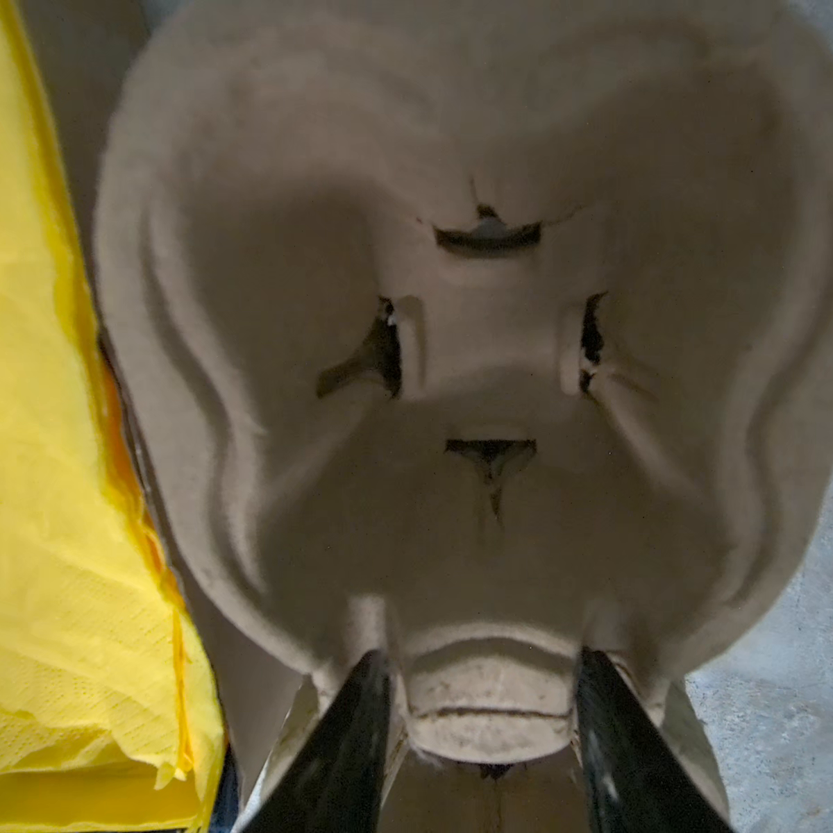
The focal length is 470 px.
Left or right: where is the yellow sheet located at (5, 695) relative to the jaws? left
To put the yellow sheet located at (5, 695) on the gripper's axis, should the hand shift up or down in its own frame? down
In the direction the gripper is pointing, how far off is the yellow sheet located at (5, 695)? ~0.026 m
